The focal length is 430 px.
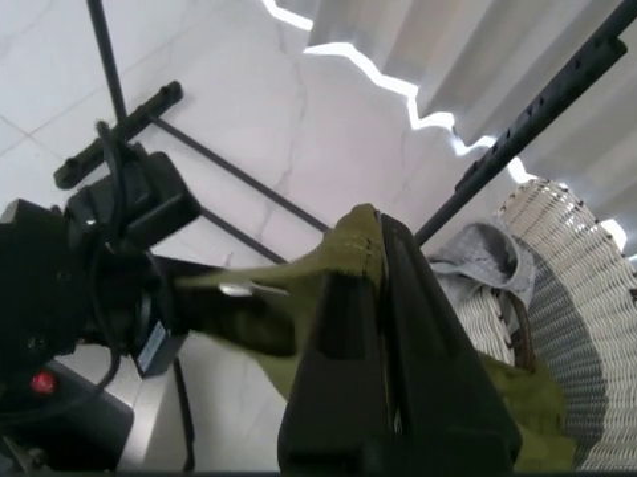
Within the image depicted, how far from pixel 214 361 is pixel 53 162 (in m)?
0.597

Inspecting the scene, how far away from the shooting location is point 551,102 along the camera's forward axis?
48.8 centimetres

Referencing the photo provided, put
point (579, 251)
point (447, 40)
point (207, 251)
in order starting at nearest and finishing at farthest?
point (579, 251)
point (207, 251)
point (447, 40)

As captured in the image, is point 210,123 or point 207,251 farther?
point 210,123

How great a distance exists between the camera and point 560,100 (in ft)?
1.562

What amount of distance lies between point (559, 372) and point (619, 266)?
26.0cm

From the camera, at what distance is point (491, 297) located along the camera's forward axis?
22.59 inches

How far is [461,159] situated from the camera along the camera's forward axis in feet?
4.377

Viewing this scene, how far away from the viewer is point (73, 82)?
1120 mm

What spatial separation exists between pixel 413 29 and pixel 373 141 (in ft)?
1.091

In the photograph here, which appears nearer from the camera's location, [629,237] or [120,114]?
[120,114]

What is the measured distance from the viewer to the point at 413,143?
4.312ft

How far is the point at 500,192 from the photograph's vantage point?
1.315 m

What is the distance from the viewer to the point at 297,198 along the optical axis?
3.726 feet

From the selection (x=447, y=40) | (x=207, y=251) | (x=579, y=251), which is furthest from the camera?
(x=447, y=40)

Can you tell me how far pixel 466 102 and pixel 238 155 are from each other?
2.279 feet

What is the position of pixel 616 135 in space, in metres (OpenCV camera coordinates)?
(0.810, -0.279, 1.123)

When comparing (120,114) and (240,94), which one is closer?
(120,114)

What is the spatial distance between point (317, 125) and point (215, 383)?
0.762 m

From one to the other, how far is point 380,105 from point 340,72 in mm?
169

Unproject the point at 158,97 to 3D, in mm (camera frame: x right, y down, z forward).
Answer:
(-416, -369, 1130)

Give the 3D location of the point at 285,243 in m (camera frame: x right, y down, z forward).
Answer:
(-0.079, 0.012, 1.067)

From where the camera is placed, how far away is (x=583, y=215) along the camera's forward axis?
29.46 inches
